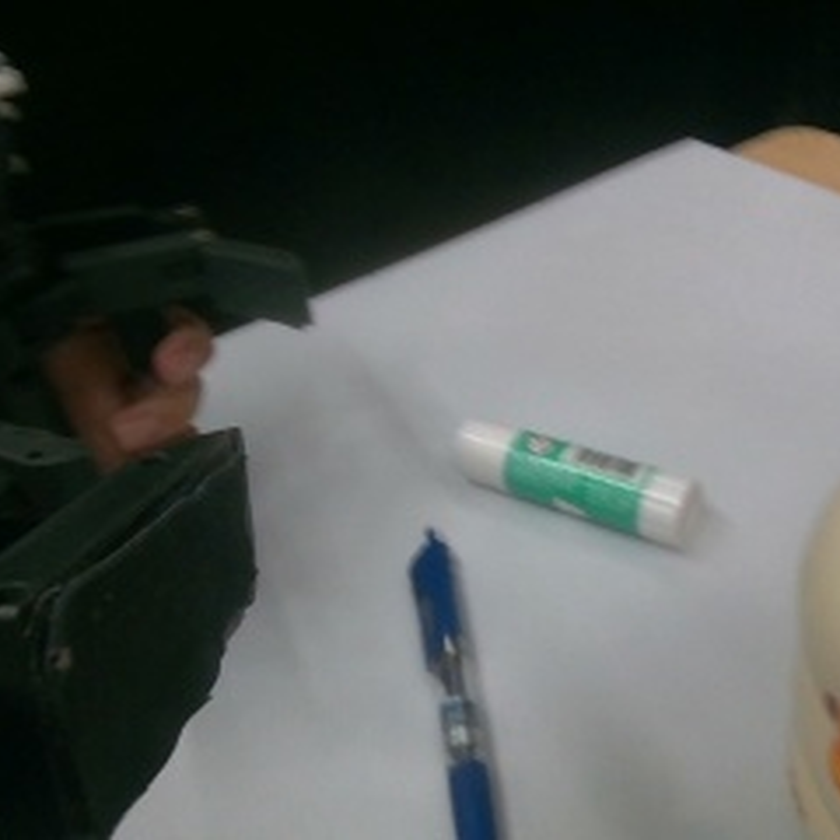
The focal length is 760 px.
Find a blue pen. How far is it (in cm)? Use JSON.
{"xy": [432, 572], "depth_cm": 27.1}
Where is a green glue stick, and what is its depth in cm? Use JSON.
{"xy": [565, 477], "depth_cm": 27.7}
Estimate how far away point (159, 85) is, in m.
0.73
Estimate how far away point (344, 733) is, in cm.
24.0
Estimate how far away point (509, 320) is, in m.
0.40
